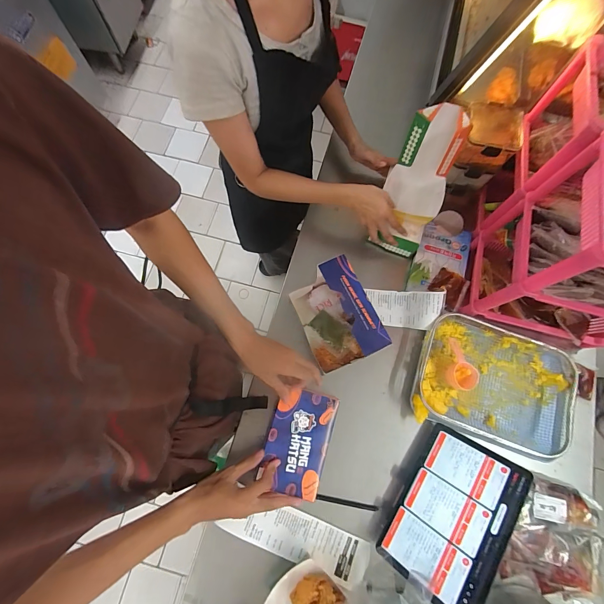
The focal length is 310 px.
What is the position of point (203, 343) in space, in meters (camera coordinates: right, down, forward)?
(-0.154, 0.065, 0.491)

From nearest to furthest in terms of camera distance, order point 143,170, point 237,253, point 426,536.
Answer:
point 143,170 → point 426,536 → point 237,253

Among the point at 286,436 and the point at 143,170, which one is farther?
the point at 286,436

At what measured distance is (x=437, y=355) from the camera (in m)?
0.652

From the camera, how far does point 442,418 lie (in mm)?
581

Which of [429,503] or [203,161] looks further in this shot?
[203,161]

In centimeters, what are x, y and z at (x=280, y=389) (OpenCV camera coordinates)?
(-3.7, 15.2, 54.5)

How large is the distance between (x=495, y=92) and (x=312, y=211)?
0.448m

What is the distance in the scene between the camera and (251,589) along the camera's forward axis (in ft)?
1.806

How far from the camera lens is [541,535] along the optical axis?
539mm

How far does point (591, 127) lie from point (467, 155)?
210 mm

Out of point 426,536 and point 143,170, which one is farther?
point 426,536

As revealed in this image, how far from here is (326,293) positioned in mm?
652

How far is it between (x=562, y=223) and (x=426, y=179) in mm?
256

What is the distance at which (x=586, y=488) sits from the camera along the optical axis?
59.7 cm

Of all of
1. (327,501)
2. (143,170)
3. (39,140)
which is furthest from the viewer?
(327,501)

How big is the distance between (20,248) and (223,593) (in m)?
0.633

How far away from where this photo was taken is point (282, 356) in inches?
21.13

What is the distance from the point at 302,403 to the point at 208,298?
251mm

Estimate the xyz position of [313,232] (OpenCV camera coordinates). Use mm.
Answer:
(30, -179, 815)

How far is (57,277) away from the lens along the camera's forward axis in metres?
0.220

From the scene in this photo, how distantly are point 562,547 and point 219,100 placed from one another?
3.093 ft

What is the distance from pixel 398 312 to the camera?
26.76 inches
